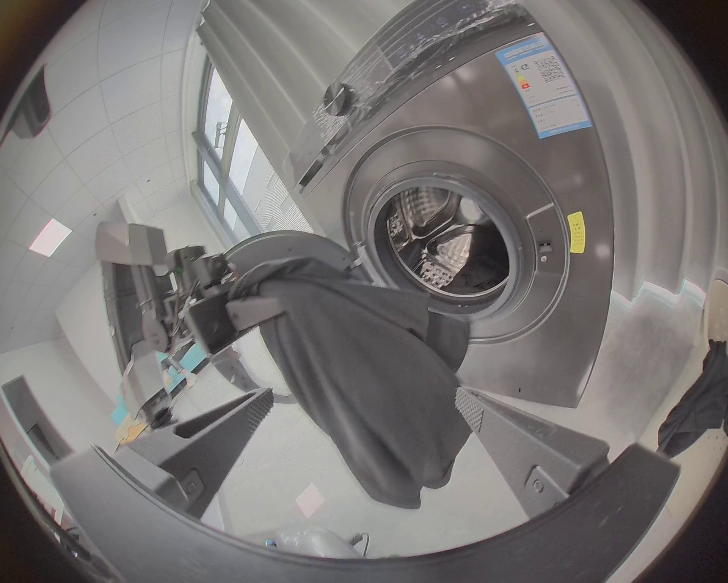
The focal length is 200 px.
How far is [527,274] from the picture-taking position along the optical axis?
25.3 cm

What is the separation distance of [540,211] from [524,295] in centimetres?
14.5

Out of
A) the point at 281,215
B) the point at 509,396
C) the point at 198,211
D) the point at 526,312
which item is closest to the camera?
the point at 526,312

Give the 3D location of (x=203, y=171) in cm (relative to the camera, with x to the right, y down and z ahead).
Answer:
(-261.4, -194.5, 232.3)

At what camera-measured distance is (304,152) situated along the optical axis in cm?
37.2

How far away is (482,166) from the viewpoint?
0.677ft

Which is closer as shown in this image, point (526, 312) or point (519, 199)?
point (519, 199)

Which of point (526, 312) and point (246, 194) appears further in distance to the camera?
point (246, 194)

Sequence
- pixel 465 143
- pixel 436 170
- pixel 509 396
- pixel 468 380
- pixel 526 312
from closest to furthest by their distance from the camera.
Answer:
pixel 465 143, pixel 436 170, pixel 526 312, pixel 509 396, pixel 468 380

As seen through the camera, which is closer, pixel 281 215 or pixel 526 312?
pixel 526 312

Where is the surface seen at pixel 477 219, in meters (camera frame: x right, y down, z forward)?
(0.335, -0.213, 0.519)

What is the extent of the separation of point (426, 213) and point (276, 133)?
945 millimetres

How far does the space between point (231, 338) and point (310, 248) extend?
1.022 ft

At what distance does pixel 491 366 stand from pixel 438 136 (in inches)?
19.53

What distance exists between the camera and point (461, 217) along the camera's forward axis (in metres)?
0.546

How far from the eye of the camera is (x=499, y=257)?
545 millimetres

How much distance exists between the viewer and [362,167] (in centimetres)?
32.5

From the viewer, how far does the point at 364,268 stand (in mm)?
520

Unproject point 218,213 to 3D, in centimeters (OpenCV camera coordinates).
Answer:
(-262.3, -140.4, 290.5)

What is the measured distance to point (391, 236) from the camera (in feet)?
1.604

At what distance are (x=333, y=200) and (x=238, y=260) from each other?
0.252 metres

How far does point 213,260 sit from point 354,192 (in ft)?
0.994

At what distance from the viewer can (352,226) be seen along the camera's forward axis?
456 millimetres
